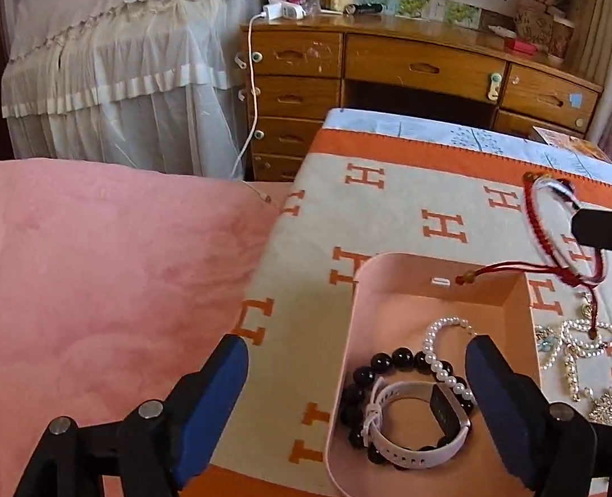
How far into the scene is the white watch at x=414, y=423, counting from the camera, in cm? 20.0 cm
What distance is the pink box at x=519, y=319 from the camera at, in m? 0.220 m
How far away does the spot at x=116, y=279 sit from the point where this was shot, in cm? 47.6 cm
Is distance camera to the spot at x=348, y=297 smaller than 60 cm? yep
